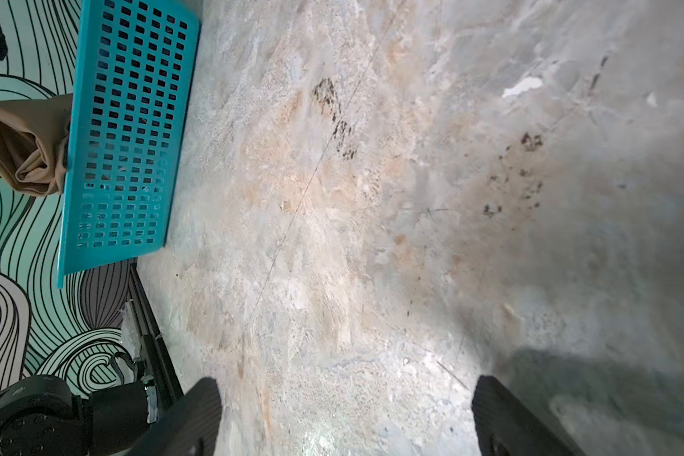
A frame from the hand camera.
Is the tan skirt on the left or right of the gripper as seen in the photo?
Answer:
left
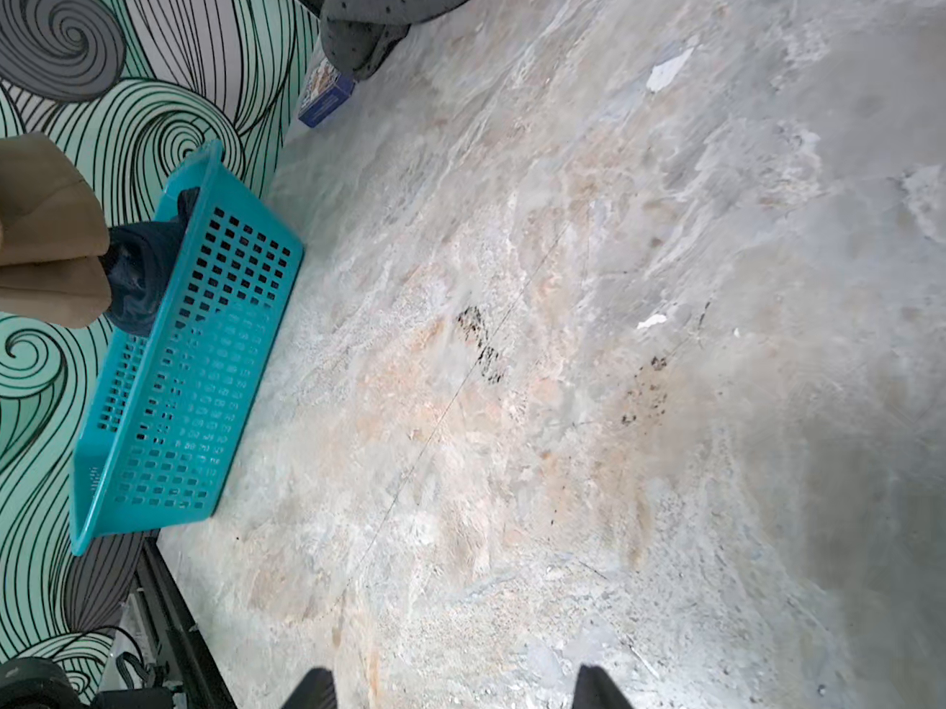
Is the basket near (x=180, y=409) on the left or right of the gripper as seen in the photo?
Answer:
left
